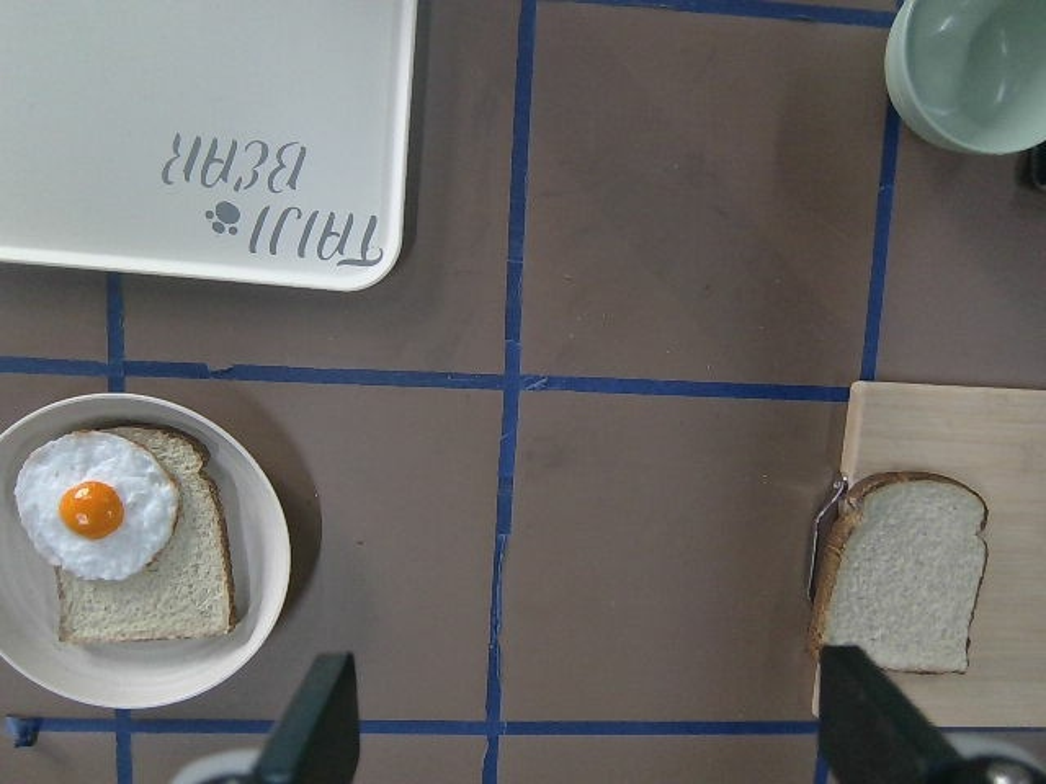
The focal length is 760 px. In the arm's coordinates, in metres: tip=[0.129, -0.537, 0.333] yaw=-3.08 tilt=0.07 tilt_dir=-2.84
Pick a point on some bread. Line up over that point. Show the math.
Bread: pixel (906, 554)
Where the gripper would land: (512, 443)
Offset right in the image ≈ 0.255 m
Offset up in the image ≈ -0.077 m
Image right, in the arm's axes = (cos(yaw), sin(yaw)) = (cos(-3.08), sin(-3.08)) = (-0.998, -0.062)
Image up, in the arm's axes = (-sin(yaw), cos(yaw)) = (0.062, -0.998)
Move = offset right · image right + offset up · image up = 0.255 · (-0.998, -0.062) + (-0.077) · (0.062, -0.998) = (-0.259, 0.061) m
Target = tip + move = (0.129, -0.537) + (-0.259, 0.061) = (-0.130, -0.476) m
Distance to move = √((-0.259)² + 0.061²) = 0.266 m
Lined up before the move (within 0.02 m)? 0.266 ≥ 0.02, so no
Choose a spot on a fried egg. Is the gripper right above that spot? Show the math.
Fried egg: pixel (95, 498)
Where the gripper would land: (512, 443)
Offset right in the image ≈ -0.248 m
Offset up in the image ≈ -0.023 m
Image right, in the arm's axes = (cos(yaw), sin(yaw)) = (cos(-3.08), sin(-3.08)) = (-0.998, -0.062)
Image up, in the arm's axes = (-sin(yaw), cos(yaw)) = (0.062, -0.998)
Move = offset right · image right + offset up · image up = -0.248 · (-0.998, -0.062) + (-0.023) · (0.062, -0.998) = (0.246, 0.038) m
Target = tip + move = (0.129, -0.537) + (0.246, 0.038) = (0.375, -0.499) m
Distance to move = √(0.246² + 0.038²) = 0.249 m
Lined up (within 0.02 m)? 0.249 ≥ 0.02, so no
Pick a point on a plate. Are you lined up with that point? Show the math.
Plate: pixel (125, 673)
Where the gripper would land: (512, 443)
Offset right in the image ≈ -0.250 m
Offset up in the image ≈ -0.143 m
Image right, in the arm's axes = (cos(yaw), sin(yaw)) = (cos(-3.08), sin(-3.08)) = (-0.998, -0.062)
Image up, in the arm's axes = (-sin(yaw), cos(yaw)) = (0.062, -0.998)
Move = offset right · image right + offset up · image up = -0.250 · (-0.998, -0.062) + (-0.143) · (0.062, -0.998) = (0.241, 0.158) m
Target = tip + move = (0.129, -0.537) + (0.241, 0.158) = (0.370, -0.379) m
Distance to move = √(0.241² + 0.158²) = 0.288 m
Lined up (within 0.02 m)? 0.288 ≥ 0.02, so no
